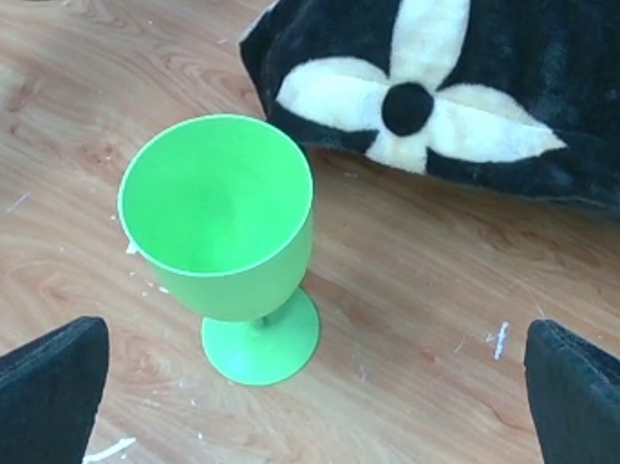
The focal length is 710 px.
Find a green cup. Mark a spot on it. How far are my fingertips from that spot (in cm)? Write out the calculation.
Where the fingertips would meet: at (313, 338), depth ≈ 14.9 cm
Green cup: at (217, 188), depth ≈ 34.9 cm
Ahead = object depth − fingertip depth = 34.9 − 14.9 = 20.0 cm
Right of the fingertips ≈ -5.6 cm
Down from the fingertips ≈ -4.8 cm
Total distance = √(ahead² + right² + down²) = √(20.0² + (-5.6)² + (-4.8)²) = 21.3 cm
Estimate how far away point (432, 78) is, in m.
0.368
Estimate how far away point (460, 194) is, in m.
0.497
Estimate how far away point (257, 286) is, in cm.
30.4
